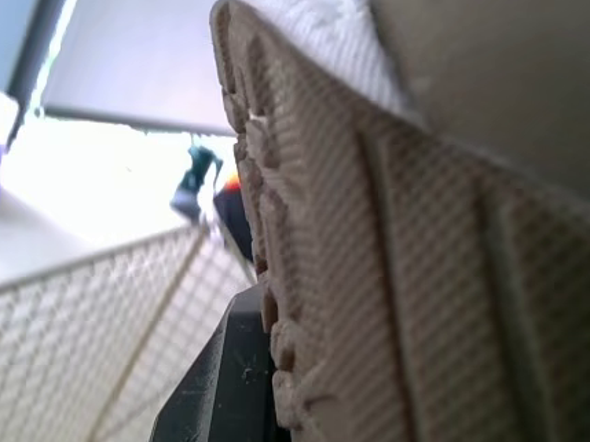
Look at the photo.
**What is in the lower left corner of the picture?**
A pale surface with a grid pattern

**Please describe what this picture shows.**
A tan, ridged object with a bumpy edge fills the right side of a tilted close-up view, with a pale grid-patterned surface and a bright, blurry background to its left.

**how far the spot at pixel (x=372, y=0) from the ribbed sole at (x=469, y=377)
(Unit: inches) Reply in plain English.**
I get 1.8 in.

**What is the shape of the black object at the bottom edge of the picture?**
Angular, narrowing towards the top

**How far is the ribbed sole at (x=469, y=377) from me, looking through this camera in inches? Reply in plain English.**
Its depth is about 1.9 in.

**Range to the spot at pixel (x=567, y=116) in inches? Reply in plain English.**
Its depth is about 2.1 in.

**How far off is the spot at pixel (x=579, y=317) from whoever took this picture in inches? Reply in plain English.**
Close to 1.8 in.

